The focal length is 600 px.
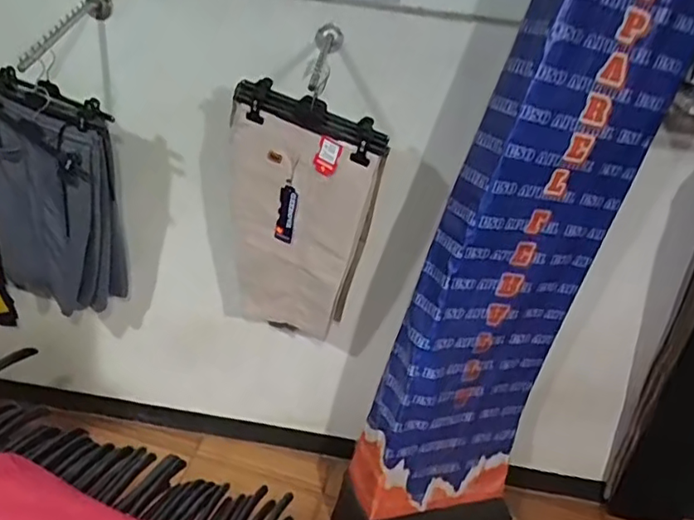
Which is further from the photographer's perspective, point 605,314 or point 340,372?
point 340,372

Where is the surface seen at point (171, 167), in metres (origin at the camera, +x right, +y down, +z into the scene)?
(-0.441, -0.232, 1.472)

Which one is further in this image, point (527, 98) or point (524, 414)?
point (524, 414)

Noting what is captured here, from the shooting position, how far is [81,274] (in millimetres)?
1353

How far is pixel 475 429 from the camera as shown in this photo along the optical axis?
1476 mm

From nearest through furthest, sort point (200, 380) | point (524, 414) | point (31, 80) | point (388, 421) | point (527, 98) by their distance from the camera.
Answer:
point (527, 98) < point (31, 80) < point (388, 421) < point (524, 414) < point (200, 380)

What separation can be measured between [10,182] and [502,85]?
1.056 m

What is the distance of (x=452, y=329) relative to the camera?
4.253 ft

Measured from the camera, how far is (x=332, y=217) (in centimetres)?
128.2

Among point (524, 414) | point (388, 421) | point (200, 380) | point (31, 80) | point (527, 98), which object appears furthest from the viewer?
point (200, 380)

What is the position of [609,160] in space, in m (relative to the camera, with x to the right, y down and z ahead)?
(0.497, -0.190, 1.170)

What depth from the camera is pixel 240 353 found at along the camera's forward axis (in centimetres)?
168.1

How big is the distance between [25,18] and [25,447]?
989mm

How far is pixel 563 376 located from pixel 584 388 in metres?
0.072

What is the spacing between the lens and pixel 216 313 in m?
1.630

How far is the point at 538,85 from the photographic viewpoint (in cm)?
106.2

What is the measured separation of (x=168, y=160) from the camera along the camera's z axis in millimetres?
1470

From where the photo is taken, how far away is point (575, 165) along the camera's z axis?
3.775 ft

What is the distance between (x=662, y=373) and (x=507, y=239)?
56.7cm

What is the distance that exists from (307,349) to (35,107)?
2.946ft

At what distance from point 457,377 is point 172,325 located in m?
0.797

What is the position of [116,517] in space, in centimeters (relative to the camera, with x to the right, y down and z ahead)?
(-19.0, 21.3, 48.2)

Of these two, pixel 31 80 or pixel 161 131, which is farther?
pixel 161 131
